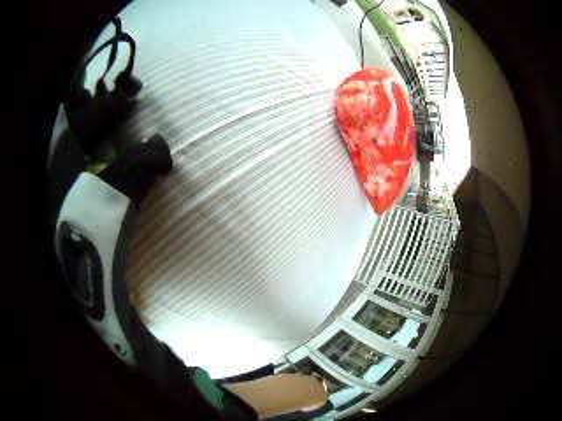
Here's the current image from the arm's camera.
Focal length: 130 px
<question>Estimate the camera's range to the spot at pixel 350,142.</question>
<answer>10.0 cm</answer>
